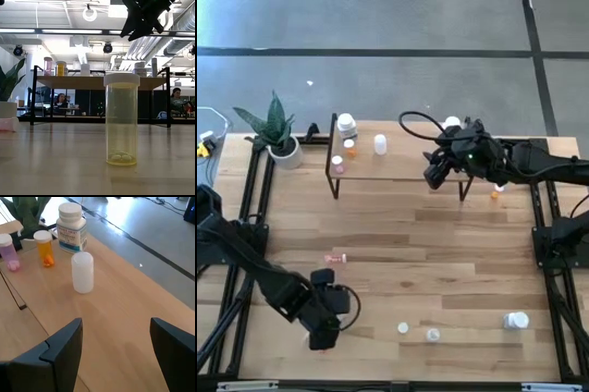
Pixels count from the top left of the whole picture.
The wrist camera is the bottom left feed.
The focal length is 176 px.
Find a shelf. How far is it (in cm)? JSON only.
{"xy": [104, 327], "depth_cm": 25.2}
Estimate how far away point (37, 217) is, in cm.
46.8
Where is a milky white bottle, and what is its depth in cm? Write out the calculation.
Pixel: (83, 273)
Edge pixels: (82, 251), (83, 293)
Size in pixels = √((83 − 82)² + (293 − 251)²) = 42 px
Actual size ≈ 6.7 cm
Distance from the camera = focal length × actual size ÷ size in pixels = 176 × 6.7 ÷ 42 = 28.1 cm
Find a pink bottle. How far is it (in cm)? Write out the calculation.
Pixel: (5, 250)
Edge pixels: (0, 234), (14, 270)
Size in pixels = √((14 − 0)² + (270 − 234)²) = 39 px
Actual size ≈ 6.2 cm
Distance from the camera = focal length × actual size ÷ size in pixels = 176 × 6.2 ÷ 39 = 28.0 cm
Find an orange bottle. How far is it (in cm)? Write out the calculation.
Pixel: (43, 247)
Edge pixels: (40, 230), (51, 266)
Size in pixels = √((51 − 40)² + (266 − 230)²) = 38 px
Actual size ≈ 6.7 cm
Distance from the camera = focal length × actual size ÷ size in pixels = 176 × 6.7 ÷ 38 = 31.0 cm
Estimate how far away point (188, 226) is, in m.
2.358
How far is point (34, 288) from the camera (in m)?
0.289
